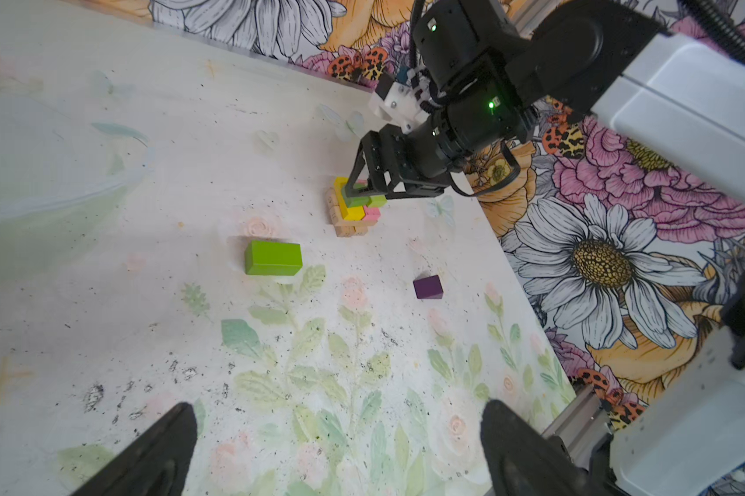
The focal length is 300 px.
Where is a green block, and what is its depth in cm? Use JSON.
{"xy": [271, 257], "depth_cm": 33.8}
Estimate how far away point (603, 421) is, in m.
0.587
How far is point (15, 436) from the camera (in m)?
0.210
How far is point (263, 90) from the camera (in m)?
0.495
